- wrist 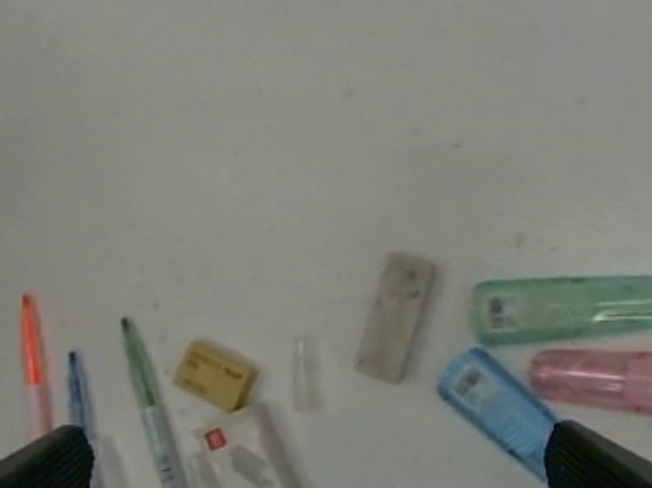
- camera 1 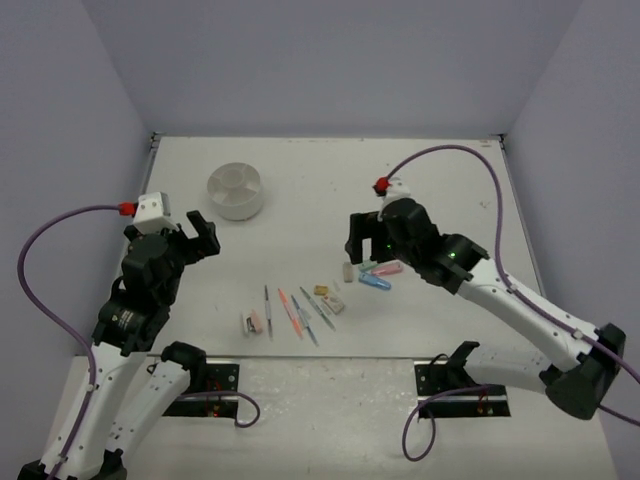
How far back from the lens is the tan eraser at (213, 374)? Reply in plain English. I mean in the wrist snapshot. Around 362 millimeters.
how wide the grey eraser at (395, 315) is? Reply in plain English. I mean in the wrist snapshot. About 23 millimeters across.
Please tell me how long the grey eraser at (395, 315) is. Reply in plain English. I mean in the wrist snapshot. I'd guess 56 millimeters.
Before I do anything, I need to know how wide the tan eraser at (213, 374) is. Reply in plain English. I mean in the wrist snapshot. Probably around 36 millimeters.
